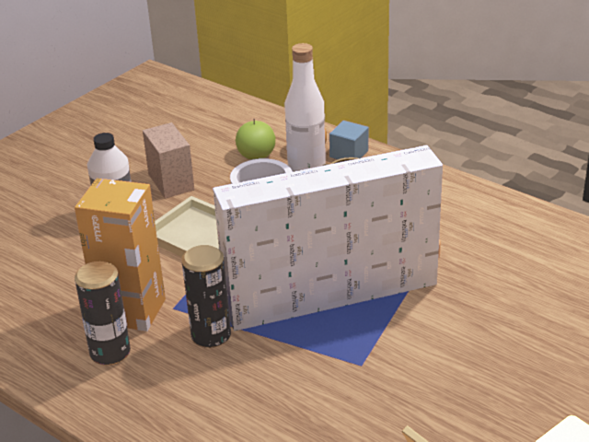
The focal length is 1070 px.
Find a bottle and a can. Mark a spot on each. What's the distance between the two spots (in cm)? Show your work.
Bottle: pixel (304, 114), depth ≈ 161.8 cm
Can: pixel (206, 296), depth ≈ 134.6 cm
Offset across the image ≈ 28.3 cm
Depth offset = 161.8 - 134.6 = 27.2 cm
Straight-line distance = √(offset across the image² + depth offset²) = √(28.3² + 27.2²) = 39.3 cm
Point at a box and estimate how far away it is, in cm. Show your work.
Position in the image: (124, 244)
Edges: (109, 180), (130, 327)
Apparent span = √((130 - 109)² + (327 - 180)²) = 148 px
Real span ≈ 20.3 cm
Distance from the camera = focal length · real span / apparent span = 1070 · 20.3 / 148 = 146.8 cm
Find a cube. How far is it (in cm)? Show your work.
Position in the image: (349, 141)
Edges: (329, 139), (368, 139)
Apparent span = 368 - 329 = 39 px
Real span ≈ 6.5 cm
Distance from the camera = focal length · real span / apparent span = 1070 · 6.5 / 39 = 178.3 cm
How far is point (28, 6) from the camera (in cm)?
180.9
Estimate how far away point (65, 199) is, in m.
1.699
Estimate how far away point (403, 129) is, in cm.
367.5
